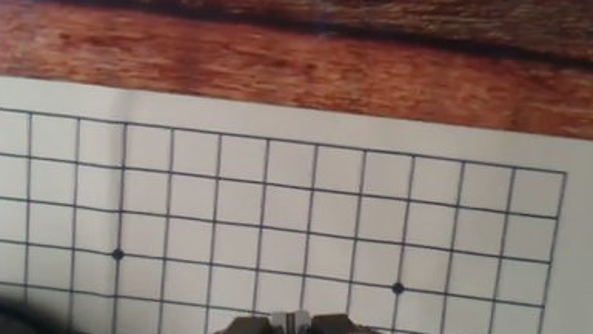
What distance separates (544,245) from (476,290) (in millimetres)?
39

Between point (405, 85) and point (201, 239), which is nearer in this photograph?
point (405, 85)

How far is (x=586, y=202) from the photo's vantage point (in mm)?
333

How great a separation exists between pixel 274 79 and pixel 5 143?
13.8 cm

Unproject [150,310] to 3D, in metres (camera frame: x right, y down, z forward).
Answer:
(-0.075, 0.073, 0.362)

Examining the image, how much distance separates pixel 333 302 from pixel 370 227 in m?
0.044

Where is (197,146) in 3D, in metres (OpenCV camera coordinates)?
(-0.048, -0.010, 0.341)

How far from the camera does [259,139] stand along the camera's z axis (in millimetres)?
338

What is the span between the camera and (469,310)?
34.9cm

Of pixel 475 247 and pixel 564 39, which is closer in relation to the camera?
pixel 564 39

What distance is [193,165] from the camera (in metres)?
0.343

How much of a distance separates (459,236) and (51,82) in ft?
0.698

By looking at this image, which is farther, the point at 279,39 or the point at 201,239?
the point at 201,239

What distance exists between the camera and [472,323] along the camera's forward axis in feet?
1.149

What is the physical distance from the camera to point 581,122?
325 mm

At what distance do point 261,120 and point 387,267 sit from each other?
9.6 centimetres

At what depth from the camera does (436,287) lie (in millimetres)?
347

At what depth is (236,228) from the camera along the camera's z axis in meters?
0.349

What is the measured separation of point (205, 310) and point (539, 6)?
0.720 ft

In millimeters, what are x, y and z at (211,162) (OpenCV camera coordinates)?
(-42, -2, 342)

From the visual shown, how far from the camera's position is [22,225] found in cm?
35.6
